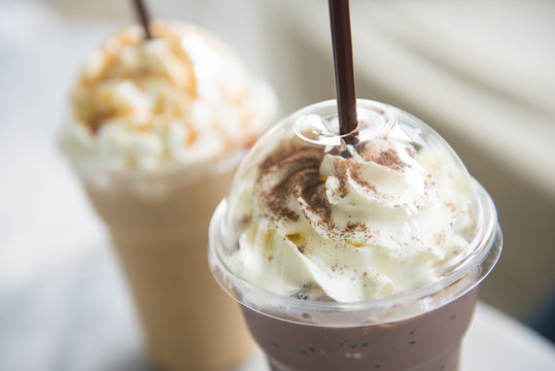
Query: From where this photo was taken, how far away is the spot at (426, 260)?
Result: 0.298 m
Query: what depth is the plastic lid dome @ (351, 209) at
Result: 0.302 m
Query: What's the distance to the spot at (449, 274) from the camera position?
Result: 0.299 m
